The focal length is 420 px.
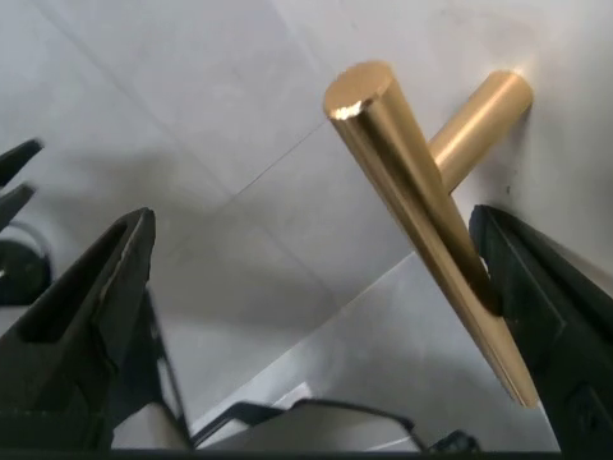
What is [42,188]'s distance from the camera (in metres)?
0.537

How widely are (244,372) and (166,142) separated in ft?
1.860

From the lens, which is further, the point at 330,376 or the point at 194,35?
the point at 330,376

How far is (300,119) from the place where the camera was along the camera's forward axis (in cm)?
59.7

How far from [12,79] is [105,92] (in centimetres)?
9.6

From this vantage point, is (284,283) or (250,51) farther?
(284,283)

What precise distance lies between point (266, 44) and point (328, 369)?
0.588 metres

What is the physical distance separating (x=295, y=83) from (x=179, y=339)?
515mm

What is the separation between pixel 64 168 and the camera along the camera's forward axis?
1.719 ft

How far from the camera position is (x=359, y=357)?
794mm

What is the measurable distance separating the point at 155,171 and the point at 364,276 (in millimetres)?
461

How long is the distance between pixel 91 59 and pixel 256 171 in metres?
0.258

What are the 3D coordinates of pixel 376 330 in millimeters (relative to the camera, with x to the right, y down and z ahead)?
(131, 190, 805)

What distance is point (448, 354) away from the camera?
2.317 feet

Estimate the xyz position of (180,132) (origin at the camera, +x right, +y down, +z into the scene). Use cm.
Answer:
(-16.7, -13.0, 54.8)

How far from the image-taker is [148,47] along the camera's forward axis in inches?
18.71

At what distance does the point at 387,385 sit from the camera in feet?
2.413

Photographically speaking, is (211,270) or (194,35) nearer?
(194,35)

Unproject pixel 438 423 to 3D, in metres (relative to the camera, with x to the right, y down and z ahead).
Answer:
(0.202, 0.298, 0.658)

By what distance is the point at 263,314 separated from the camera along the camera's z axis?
822 mm

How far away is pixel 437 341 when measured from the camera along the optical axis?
0.729 metres
